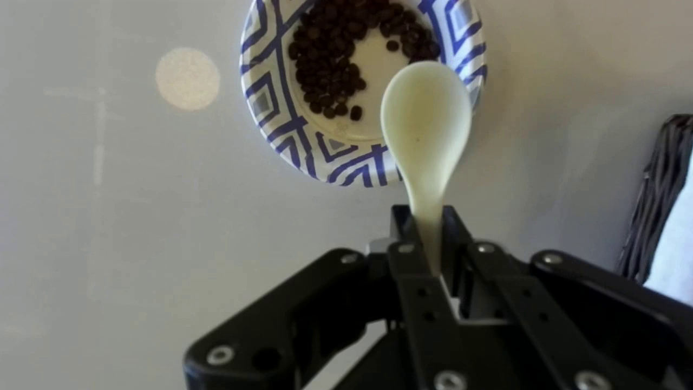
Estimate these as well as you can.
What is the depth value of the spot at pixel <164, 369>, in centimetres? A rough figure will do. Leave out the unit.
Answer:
34
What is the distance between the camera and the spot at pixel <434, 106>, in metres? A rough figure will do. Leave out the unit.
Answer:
0.16
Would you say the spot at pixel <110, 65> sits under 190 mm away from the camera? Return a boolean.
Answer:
False
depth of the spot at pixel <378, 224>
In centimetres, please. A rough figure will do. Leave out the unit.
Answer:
30
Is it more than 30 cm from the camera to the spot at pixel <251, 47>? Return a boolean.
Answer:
False
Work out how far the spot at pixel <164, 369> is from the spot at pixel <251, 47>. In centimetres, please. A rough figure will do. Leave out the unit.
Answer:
28
